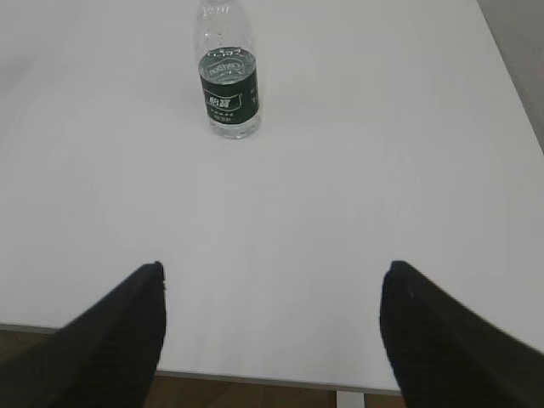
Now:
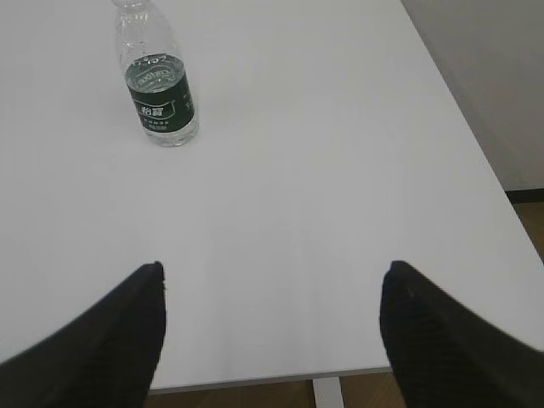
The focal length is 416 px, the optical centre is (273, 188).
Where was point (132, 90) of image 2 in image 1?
[203, 79]
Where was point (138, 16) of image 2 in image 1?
[220, 8]
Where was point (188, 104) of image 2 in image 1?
[254, 99]
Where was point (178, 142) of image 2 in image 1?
[239, 135]
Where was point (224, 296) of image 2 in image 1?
[263, 293]
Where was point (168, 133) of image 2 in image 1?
[231, 125]
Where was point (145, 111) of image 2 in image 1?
[213, 101]
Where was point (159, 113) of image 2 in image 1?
[226, 105]
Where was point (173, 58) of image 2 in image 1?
[247, 52]
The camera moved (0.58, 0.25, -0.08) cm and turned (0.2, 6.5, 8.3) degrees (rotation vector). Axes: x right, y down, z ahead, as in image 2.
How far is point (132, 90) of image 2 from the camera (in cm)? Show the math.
Match in image 1: (203, 79)
Lens distortion: small
Corrected for the turn = (203, 79) rotated by (-0.2, -6.5, -8.3) degrees = (138, 93)
Disparity in x = 138 - 132 = 6 px, too small to triangulate
Estimated depth ≈ 40.4 cm
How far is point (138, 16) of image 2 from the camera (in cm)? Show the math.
Match in image 1: (220, 8)
Lens distortion: small
Corrected for the turn = (220, 8) rotated by (-0.2, -6.5, -8.3) degrees = (145, 18)
Disparity in x = 145 - 138 = 7 px, too small to triangulate
Estimated depth ≈ 35.9 cm
